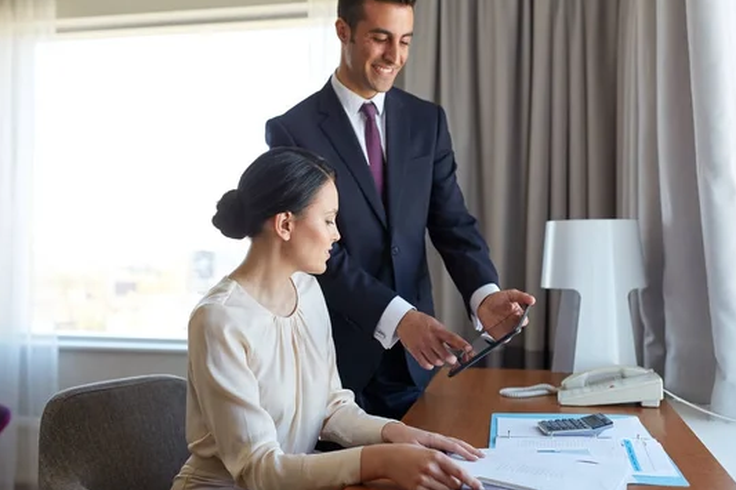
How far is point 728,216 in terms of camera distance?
1.80 metres

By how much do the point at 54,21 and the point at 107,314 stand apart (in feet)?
4.58

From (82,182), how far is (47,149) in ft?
0.74

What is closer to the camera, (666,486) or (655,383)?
(666,486)

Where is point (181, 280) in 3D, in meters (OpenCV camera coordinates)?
(-0.89, 0.17, 3.76)

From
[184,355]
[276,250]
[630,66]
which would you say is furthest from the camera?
[184,355]

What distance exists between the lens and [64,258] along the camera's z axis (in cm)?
388

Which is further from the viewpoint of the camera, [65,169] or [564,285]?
[65,169]

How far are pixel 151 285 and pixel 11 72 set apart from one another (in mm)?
1178

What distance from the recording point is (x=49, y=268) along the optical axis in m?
3.88

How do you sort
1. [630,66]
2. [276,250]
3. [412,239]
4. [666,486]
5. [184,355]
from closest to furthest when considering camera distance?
1. [666,486]
2. [276,250]
3. [412,239]
4. [630,66]
5. [184,355]

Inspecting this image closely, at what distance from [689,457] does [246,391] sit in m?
0.75

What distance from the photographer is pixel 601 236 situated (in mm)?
2111

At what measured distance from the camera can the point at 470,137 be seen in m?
3.05

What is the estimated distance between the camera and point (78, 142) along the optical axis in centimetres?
385

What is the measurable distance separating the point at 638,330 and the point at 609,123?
87 centimetres

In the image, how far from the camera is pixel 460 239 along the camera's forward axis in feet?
6.77

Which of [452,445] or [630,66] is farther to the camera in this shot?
[630,66]

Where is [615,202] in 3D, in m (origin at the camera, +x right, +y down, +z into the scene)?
(0.92, -0.16, 2.92)

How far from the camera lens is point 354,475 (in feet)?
3.89

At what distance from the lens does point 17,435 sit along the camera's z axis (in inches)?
145

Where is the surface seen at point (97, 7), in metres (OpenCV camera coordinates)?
(-1.25, -1.10, 3.63)

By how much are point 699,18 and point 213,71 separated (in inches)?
94.7
